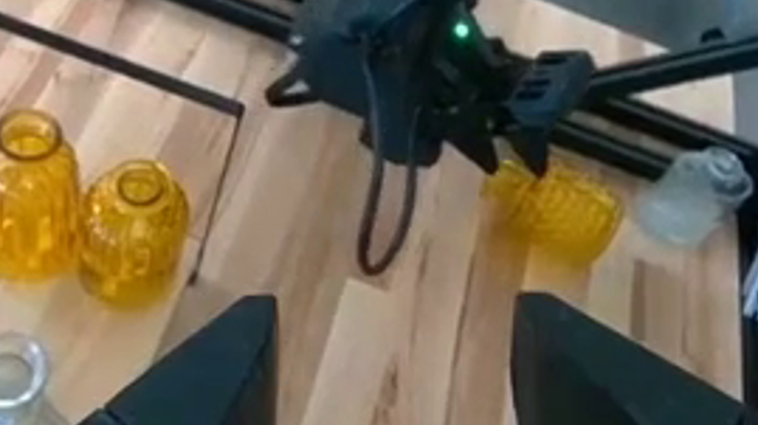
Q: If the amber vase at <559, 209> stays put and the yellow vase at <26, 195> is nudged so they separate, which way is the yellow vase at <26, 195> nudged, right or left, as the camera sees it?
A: left
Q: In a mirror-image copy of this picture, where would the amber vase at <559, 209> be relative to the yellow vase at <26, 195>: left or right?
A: left
